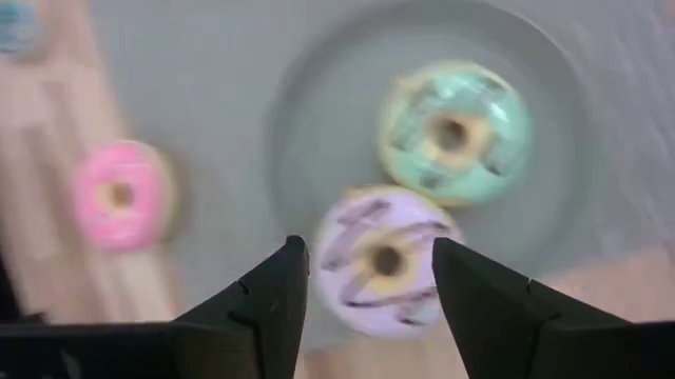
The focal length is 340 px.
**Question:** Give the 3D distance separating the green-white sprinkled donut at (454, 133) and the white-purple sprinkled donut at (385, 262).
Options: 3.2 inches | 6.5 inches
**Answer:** 3.2 inches

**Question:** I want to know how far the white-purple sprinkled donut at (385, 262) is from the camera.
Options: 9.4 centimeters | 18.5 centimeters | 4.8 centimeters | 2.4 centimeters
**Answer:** 18.5 centimeters

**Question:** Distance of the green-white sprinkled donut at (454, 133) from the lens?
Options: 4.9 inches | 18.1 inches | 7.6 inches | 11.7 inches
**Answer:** 7.6 inches

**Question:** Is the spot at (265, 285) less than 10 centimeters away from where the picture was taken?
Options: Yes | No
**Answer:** Yes

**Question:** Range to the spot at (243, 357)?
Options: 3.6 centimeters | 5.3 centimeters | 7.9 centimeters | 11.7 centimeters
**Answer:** 5.3 centimeters

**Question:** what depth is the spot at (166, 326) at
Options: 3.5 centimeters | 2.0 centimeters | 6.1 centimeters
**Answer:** 3.5 centimeters

